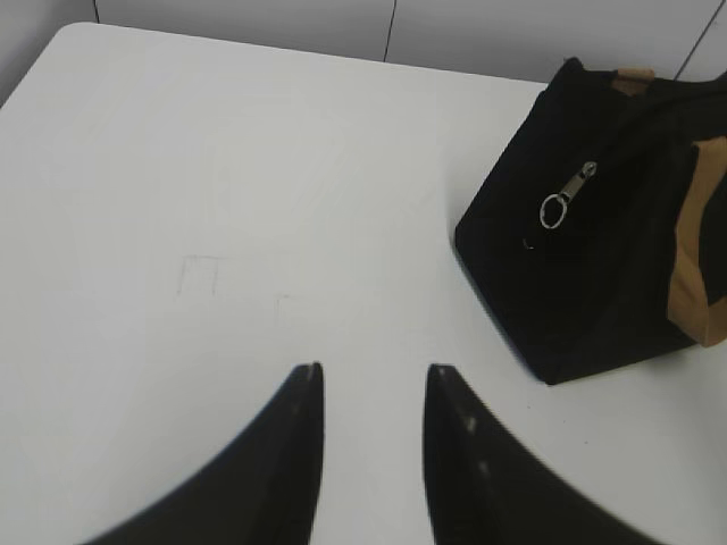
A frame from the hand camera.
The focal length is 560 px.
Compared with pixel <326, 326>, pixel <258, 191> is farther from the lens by 8.9 cm.
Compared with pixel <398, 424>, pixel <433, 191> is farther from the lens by 17.4 cm.
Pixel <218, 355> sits 41.7 cm from the camera.
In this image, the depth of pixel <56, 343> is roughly 39.9 cm.
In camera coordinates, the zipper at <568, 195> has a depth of 37.2 cm.
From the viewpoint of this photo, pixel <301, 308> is 45.6 cm away.
